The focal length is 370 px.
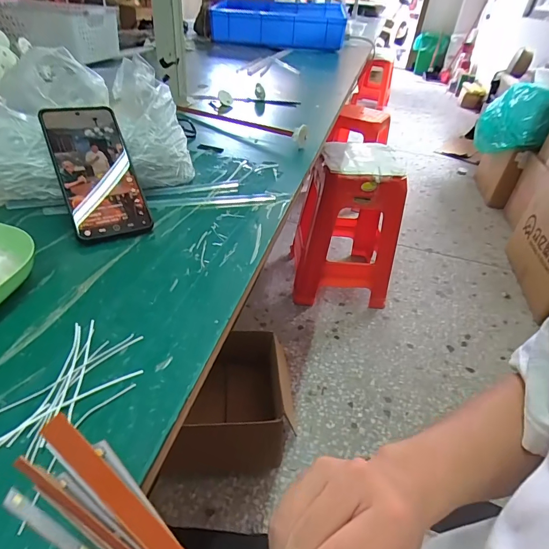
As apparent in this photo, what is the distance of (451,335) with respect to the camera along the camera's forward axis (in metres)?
1.40

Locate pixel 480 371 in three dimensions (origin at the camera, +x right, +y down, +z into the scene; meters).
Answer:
(0.702, 0.330, 1.275)

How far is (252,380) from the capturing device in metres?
1.06

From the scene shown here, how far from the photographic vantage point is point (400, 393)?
3.880 feet

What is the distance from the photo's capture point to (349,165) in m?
1.24

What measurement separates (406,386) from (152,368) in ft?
3.62

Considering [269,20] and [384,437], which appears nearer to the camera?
[384,437]

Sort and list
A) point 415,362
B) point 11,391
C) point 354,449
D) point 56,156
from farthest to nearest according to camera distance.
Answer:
point 415,362
point 354,449
point 56,156
point 11,391

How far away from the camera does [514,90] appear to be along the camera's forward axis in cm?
216.6

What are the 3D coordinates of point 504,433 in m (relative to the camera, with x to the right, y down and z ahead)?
(0.197, 0.136, 0.319)

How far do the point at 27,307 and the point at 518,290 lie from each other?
6.130 feet

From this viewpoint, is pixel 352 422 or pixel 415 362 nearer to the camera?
pixel 352 422

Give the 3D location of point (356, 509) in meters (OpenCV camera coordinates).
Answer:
(0.045, 0.129, 0.205)

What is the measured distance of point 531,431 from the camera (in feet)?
0.99

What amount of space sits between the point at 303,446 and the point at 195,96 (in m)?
0.96

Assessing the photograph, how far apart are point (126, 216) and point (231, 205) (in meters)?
0.13

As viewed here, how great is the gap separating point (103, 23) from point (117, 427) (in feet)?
4.37

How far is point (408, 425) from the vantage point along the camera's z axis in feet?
3.60

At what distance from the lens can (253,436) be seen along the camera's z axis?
91.1cm

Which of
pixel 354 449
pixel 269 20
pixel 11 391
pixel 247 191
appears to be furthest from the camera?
pixel 269 20

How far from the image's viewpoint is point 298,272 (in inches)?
56.26

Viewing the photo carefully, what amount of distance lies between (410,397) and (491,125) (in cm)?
190.8

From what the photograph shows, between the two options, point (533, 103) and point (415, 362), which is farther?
point (533, 103)
